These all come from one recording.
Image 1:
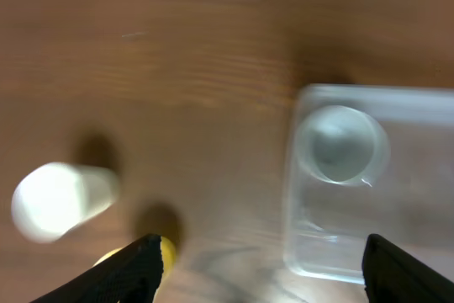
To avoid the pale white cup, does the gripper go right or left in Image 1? right
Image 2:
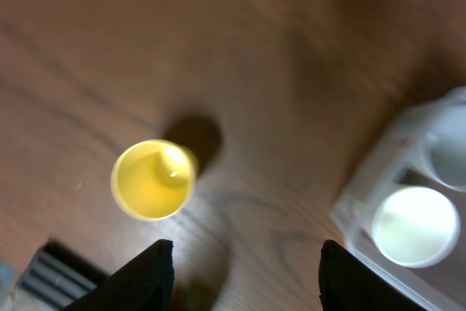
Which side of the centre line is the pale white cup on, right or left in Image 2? right
